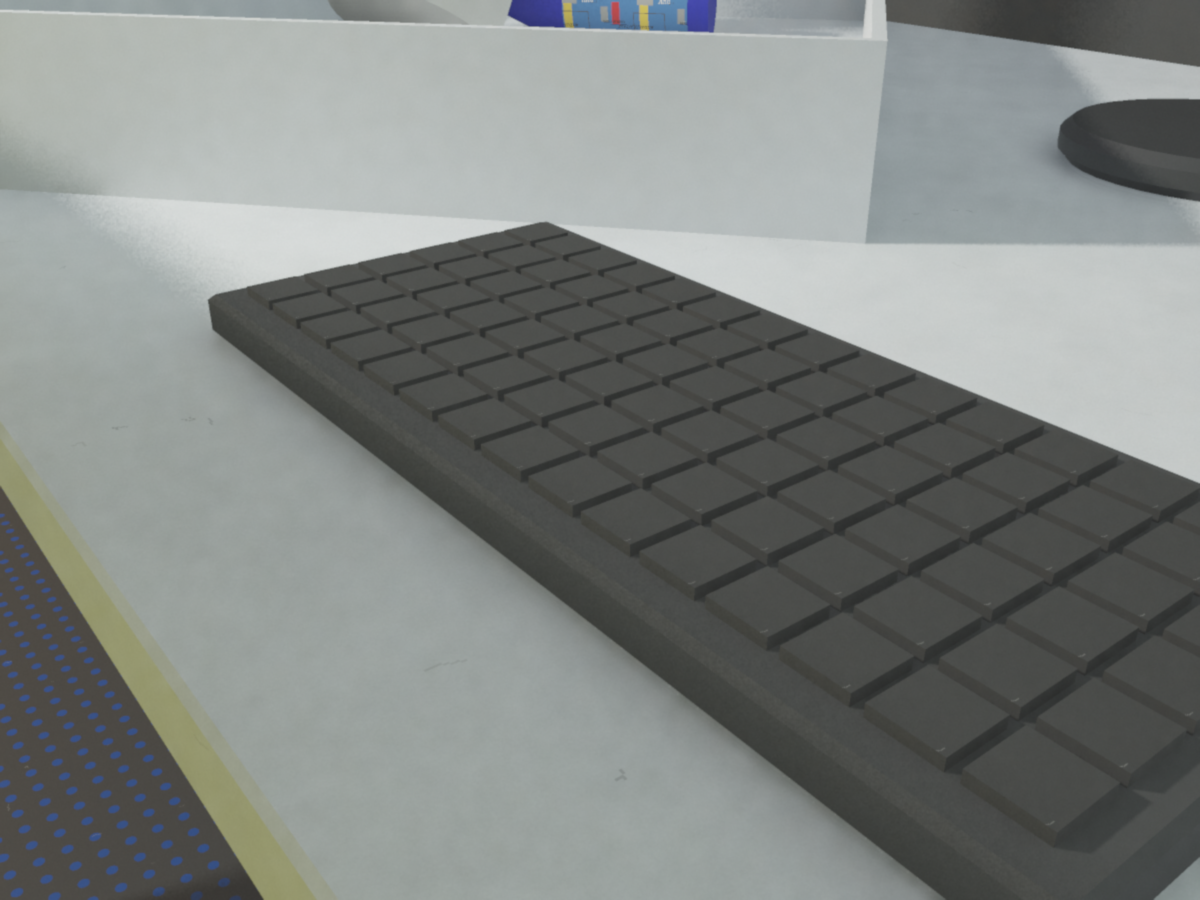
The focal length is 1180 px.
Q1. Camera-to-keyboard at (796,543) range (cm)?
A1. 23.3 cm

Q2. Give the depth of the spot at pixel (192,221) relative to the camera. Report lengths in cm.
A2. 48.0 cm

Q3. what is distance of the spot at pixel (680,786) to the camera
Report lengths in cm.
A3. 19.6 cm

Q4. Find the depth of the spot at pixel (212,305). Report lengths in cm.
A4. 36.3 cm

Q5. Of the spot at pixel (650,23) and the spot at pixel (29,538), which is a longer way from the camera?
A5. the spot at pixel (29,538)

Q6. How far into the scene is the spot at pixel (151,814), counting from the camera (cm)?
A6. 132.7 cm

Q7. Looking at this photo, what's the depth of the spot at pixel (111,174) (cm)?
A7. 50.8 cm

